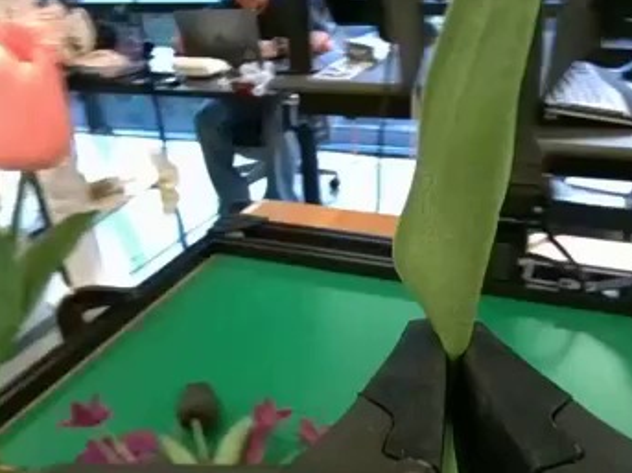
Pixel (207,146) and the green leaf at (463,122): which one is nearer to the camera?
the green leaf at (463,122)
How much depth separates pixel (489,192) from pixel (80,413)?
45.0 cm
What's the distance from my viewpoint to pixel (152,63)?
238.7 cm
Need depth of pixel (463,184) from the camera.
9.6 cm
How far is pixel (152,63) away from the green leaf at (463,122)?
246.5 cm
